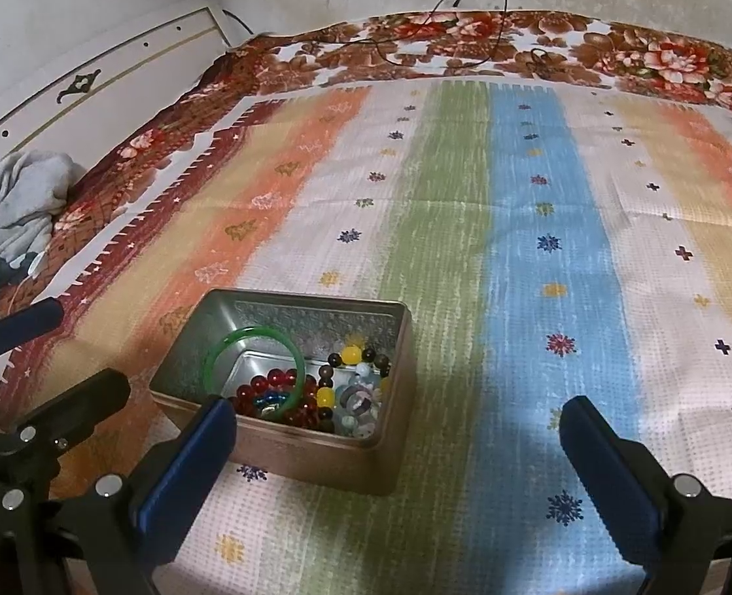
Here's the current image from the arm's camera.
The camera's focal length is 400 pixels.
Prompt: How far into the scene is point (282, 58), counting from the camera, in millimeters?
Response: 922

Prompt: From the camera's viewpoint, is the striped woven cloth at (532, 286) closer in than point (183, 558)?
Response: no

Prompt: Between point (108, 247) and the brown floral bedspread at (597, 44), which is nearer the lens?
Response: point (108, 247)

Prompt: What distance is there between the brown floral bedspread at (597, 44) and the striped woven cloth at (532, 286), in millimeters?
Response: 819

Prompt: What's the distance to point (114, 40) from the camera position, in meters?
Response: 0.761

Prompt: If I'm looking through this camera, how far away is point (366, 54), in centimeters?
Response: 84.3

